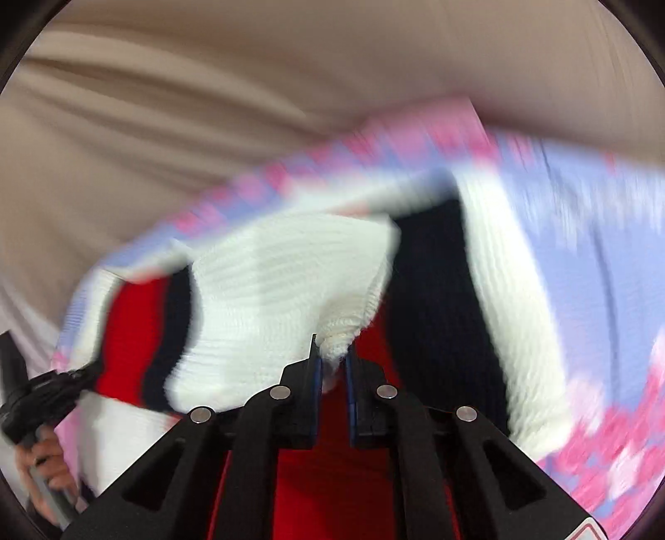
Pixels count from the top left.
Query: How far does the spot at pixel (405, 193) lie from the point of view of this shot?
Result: 17.8 cm
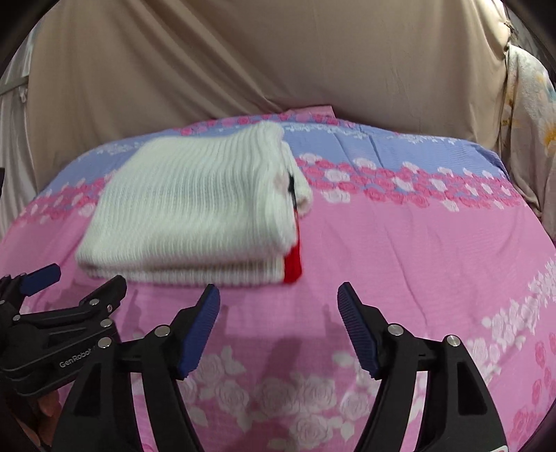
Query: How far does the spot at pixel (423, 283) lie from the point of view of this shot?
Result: 16.1 cm
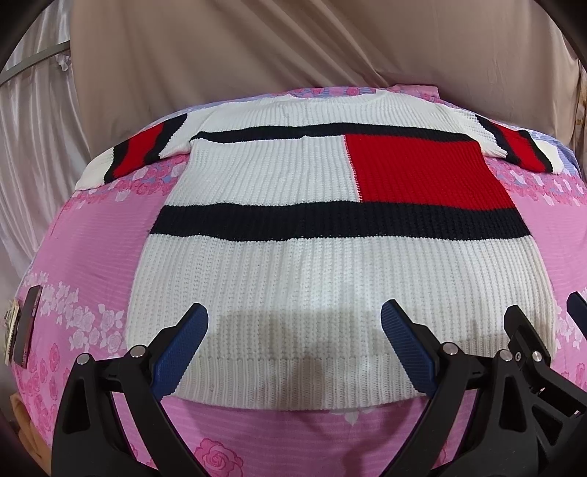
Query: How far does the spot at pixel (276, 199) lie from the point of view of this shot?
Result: 22.6 cm
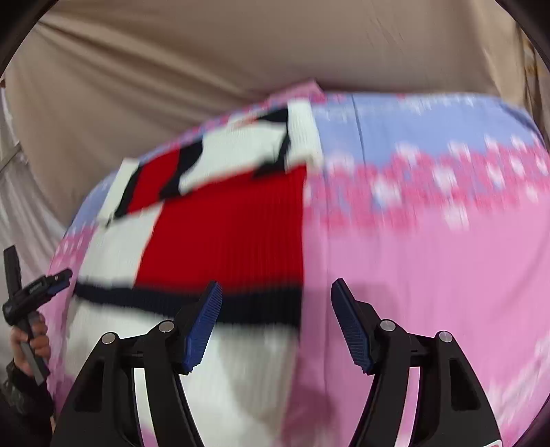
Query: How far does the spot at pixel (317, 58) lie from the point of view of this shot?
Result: 32.6 cm
